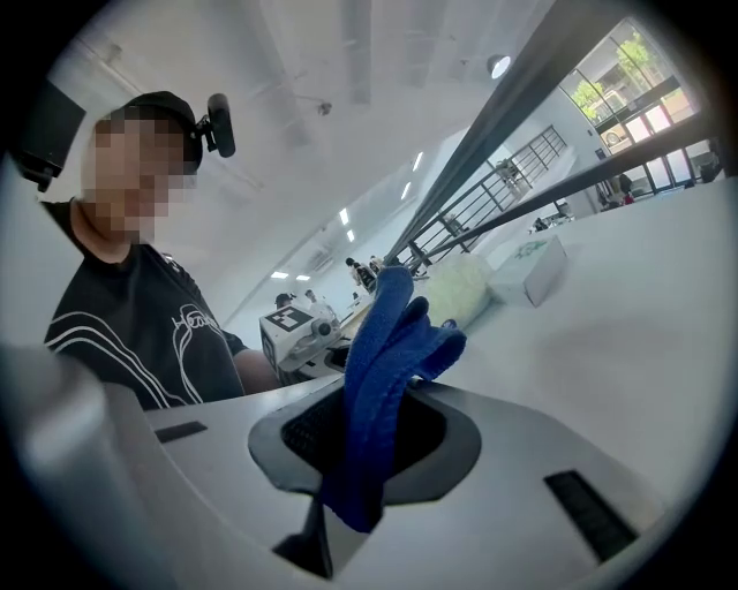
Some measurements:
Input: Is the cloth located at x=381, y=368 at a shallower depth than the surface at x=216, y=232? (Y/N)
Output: Y
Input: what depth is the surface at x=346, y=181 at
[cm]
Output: ~288.9 cm
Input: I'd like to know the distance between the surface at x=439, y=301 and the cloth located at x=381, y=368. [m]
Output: ~0.166 m
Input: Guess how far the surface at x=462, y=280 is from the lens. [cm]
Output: ~21.8 cm
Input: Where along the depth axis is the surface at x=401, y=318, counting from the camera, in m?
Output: ~0.098 m
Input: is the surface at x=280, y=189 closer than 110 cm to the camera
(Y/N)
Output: N
